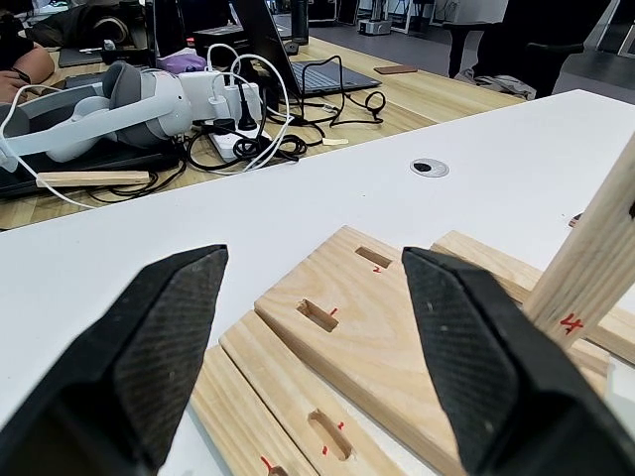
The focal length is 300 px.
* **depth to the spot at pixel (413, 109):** 69.5 cm
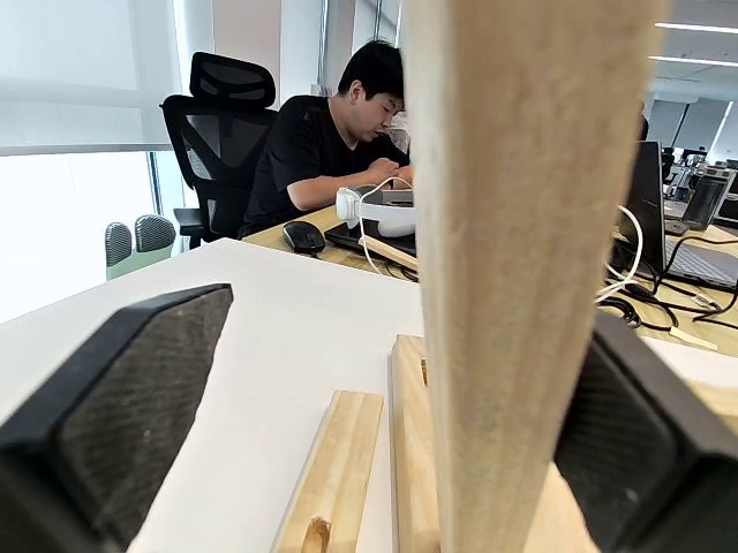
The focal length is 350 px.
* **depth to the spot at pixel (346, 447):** 20.7 cm
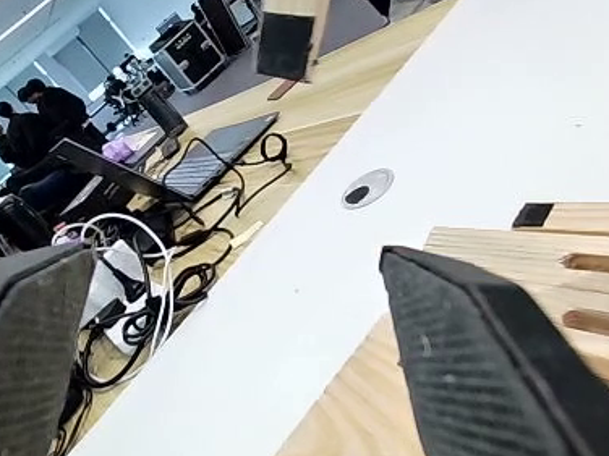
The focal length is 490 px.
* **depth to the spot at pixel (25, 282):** 6.9 cm
